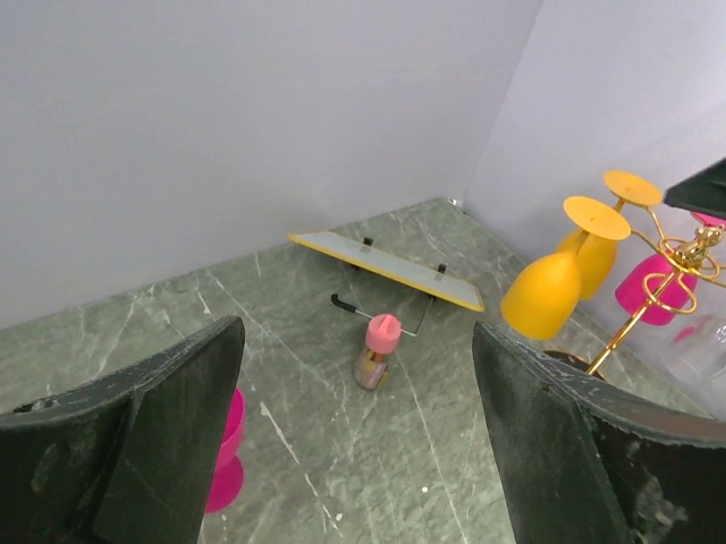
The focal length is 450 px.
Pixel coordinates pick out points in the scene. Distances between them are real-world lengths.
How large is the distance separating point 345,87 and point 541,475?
0.664 m

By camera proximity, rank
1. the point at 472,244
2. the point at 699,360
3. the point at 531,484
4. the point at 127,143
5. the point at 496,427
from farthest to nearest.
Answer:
the point at 472,244 → the point at 699,360 → the point at 127,143 → the point at 496,427 → the point at 531,484

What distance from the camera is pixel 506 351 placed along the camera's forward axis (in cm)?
11.7

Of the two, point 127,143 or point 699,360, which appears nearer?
point 127,143

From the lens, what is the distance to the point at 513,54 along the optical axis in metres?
0.820

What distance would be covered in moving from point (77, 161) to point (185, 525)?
54.5 centimetres

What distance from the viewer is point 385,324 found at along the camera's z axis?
551mm

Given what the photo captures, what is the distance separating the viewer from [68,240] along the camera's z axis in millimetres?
577

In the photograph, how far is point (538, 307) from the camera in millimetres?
533

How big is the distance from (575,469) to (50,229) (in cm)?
64.7

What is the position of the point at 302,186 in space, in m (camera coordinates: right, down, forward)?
(-0.101, -0.150, 0.755)

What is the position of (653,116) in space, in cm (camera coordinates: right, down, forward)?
(45.7, -24.8, 68.6)

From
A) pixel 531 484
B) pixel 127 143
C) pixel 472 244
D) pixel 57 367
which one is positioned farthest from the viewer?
pixel 472 244

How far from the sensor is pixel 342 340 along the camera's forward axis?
2.258 feet

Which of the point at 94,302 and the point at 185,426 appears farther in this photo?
the point at 94,302

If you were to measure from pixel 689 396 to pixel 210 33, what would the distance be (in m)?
0.918

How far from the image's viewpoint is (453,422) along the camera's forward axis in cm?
61.9

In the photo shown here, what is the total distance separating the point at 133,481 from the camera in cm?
8.0

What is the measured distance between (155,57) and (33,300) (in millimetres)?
374

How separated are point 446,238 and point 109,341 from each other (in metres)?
0.633

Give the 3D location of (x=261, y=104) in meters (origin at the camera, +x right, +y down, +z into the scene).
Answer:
(-0.138, -0.235, 0.609)

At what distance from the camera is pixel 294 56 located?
58.7cm

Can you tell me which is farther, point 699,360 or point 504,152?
point 504,152
